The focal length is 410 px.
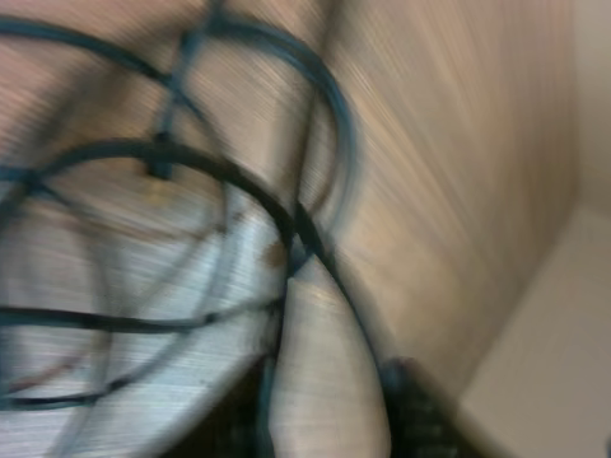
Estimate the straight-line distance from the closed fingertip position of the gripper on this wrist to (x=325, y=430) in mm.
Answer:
397

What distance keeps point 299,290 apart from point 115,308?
0.436 feet

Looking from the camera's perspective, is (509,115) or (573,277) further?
(573,277)

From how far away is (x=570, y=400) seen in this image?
708mm

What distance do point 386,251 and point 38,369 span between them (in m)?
0.267

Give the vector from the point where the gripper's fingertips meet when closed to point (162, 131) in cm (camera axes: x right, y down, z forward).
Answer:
(-7.2, -7.9, 10.0)

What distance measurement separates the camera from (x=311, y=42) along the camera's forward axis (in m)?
0.227

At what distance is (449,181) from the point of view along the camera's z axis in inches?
15.64

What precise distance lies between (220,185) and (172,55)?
69 mm

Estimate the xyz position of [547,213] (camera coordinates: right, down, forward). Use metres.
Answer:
(0.414, -0.027, 0.672)

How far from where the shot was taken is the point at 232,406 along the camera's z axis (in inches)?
2.69

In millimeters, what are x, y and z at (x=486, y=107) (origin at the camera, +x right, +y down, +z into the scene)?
(175, -117, 384)

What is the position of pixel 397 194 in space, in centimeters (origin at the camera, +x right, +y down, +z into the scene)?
(7.9, -3.0, 34.5)

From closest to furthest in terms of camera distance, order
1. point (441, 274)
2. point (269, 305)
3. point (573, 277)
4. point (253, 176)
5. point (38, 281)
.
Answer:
point (38, 281) → point (253, 176) → point (269, 305) → point (441, 274) → point (573, 277)

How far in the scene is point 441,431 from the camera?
60 millimetres

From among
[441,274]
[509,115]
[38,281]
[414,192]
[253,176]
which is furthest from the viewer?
[441,274]

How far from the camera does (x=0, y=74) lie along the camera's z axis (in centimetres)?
15.0

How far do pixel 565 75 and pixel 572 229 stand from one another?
17.17 inches

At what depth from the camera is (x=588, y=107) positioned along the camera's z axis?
1.715 feet

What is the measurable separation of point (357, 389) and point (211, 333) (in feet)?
0.811

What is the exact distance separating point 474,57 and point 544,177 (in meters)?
0.325

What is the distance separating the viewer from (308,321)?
338mm

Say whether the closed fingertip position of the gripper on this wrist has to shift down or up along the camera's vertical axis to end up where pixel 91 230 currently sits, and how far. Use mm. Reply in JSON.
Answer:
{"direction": "up", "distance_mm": 33}

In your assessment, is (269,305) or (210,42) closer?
(210,42)

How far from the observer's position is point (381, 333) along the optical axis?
437mm

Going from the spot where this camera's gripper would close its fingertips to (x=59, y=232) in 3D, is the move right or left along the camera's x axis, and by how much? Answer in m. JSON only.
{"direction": "left", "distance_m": 0.112}
